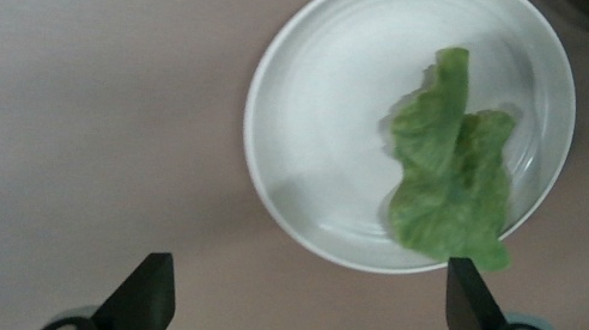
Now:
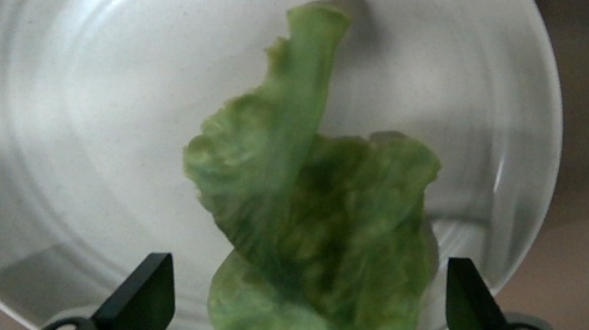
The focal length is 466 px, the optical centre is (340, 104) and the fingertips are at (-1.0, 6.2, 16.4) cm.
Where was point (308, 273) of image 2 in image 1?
[460, 179]
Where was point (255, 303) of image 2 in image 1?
[429, 203]
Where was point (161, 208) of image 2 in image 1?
[357, 164]
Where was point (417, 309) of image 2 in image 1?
[504, 209]
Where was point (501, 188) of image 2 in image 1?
[545, 134]
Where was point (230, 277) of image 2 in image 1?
[408, 194]
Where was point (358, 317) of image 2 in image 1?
[483, 205]
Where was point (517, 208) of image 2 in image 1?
[554, 143]
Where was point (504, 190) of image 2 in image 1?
[547, 135]
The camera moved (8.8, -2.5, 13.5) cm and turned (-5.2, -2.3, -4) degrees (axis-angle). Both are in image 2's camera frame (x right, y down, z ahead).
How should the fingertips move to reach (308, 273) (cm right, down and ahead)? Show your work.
In image 1: (460, 179)
Lens distortion: small
Without the rotation = (460, 179) rotated by (5.2, 2.3, 4) degrees = (475, 146)
Shift in x = 475 − 308 = 167 px
Pixels from centre = 475 − 340 = 135 px
Depth = (focal length × move right − pixels from centre × move ahead) / shift = (466 × 8.8 − 135 × 13.5) / 167 = (4100.8 − 1822.5) / 167 = 2278.3 / 167 = 13.6 cm
Right of the camera = (x − centre x) × depth / focal length = (308 − 340) × 13.6 / 466 = -0.9 cm
Down from the camera = (y − centre y) × depth / focal length = (273 − 104) × 13.6 / 466 = 4.9 cm
From the fingertips = (right, down, depth) − fingertips = (-0.9, 4.9, 13.6) − (-1.0, 6.2, 16.4) = (0.1, -1.3, -2.8) cm
Between the fingers? maybe
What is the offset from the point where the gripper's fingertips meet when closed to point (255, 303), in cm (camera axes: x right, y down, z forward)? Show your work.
In image 1: (429, 203)
Lens distortion: small
Without the rotation = (429, 203) rotated by (5.2, 2.3, 4) degrees = (441, 167)
Shift in x = 441 − 255 = 186 px
Pixels from centre = 441 − 340 = 101 px
Depth = (focal length × move right − pixels from centre × move ahead) / shift = (466 × 8.8 − 101 × 13.5) / 186 = (4100.8 − 1363.5) / 186 = 2737.3 / 186 = 14.7 cm
Right of the camera = (x − centre x) × depth / focal length = (255 − 340) × 14.7 / 466 = -2.7 cm
Down from the camera = (y − centre y) × depth / focal length = (303 − 104) × 14.7 / 466 = 6.3 cm
From the fingertips = (right, down, depth) − fingertips = (-2.7, 6.3, 14.7) − (-1.0, 6.2, 16.4) = (-1.7, 0.1, -1.7) cm
Between the fingers? yes
